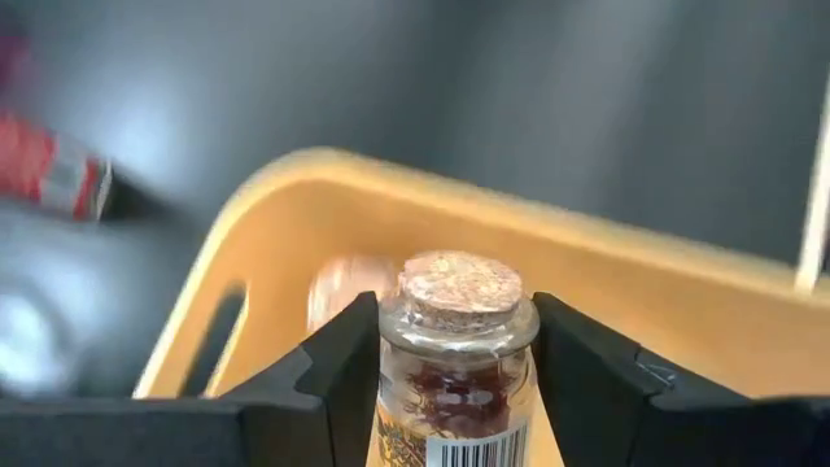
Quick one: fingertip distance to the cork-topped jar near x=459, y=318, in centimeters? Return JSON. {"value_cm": 2.3}
